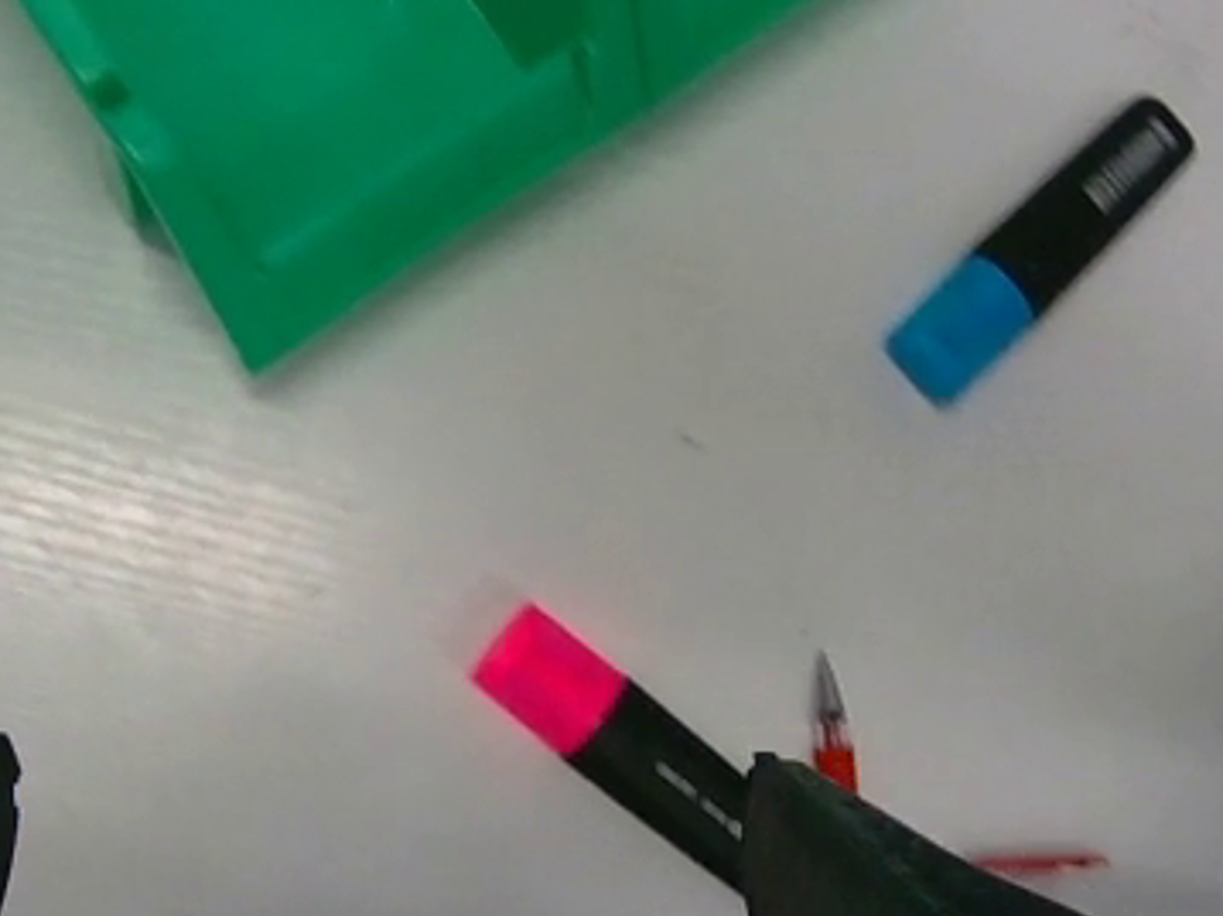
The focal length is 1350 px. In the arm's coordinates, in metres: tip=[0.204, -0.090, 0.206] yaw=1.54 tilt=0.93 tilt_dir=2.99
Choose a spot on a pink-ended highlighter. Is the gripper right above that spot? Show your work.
Pink-ended highlighter: at (565, 692)
Spot straight below the gripper: (279, 723)
Offset right in the image ≈ 0.070 m
Offset up in the image ≈ 0.008 m
Image right, in the arm's axes = (cos(yaw), sin(yaw)) = (cos(1.54), sin(1.54)) = (0.031, 1.000)
Image up, in the arm's axes = (-sin(yaw), cos(yaw)) = (-1.000, 0.031)
Move = offset right * image right + offset up * image up = 0.070 * (0.031, 1.000) + 0.008 * (-1.000, 0.031) = (-0.006, 0.070) m
Goal = tip + move = (0.204, -0.090) + (-0.006, 0.070) = (0.198, -0.020) m
Distance to move = sqrt((-0.006)^2 + 0.070^2) = 0.070 m
Lined up (within 0.02 m)? 0.070 >= 0.02, so no
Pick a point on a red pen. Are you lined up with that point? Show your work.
Red pen: at (828, 719)
Spot straight below the gripper: (279, 723)
Offset right in the image ≈ 0.146 m
Offset up in the image ≈ 0.001 m
Image right, in the arm's axes = (cos(yaw), sin(yaw)) = (cos(1.54), sin(1.54)) = (0.031, 1.000)
Image up, in the arm's axes = (-sin(yaw), cos(yaw)) = (-1.000, 0.031)
Move = offset right * image right + offset up * image up = 0.146 * (0.031, 1.000) + 0.001 * (-1.000, 0.031) = (0.004, 0.146) m
Goal = tip + move = (0.204, -0.090) + (0.004, 0.146) = (0.208, 0.056) m
Distance to move = sqrt(0.004^2 + 0.146^2) = 0.146 m
Lined up (within 0.02 m)? 0.146 >= 0.02, so no
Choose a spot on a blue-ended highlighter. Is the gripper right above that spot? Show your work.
Blue-ended highlighter: at (988, 305)
Spot straight below the gripper: (279, 723)
Offset right in the image ≈ 0.185 m
Offset up in the image ≈ 0.111 m
Image right, in the arm's axes = (cos(yaw), sin(yaw)) = (cos(1.54), sin(1.54)) = (0.031, 1.000)
Image up, in the arm's axes = (-sin(yaw), cos(yaw)) = (-1.000, 0.031)
Move = offset right * image right + offset up * image up = 0.185 * (0.031, 1.000) + 0.111 * (-1.000, 0.031) = (-0.105, 0.188) m
Goal = tip + move = (0.204, -0.090) + (-0.105, 0.188) = (0.099, 0.098) m
Distance to move = sqrt((-0.105)^2 + 0.188^2) = 0.215 m
Lined up (within 0.02 m)? 0.215 >= 0.02, so no
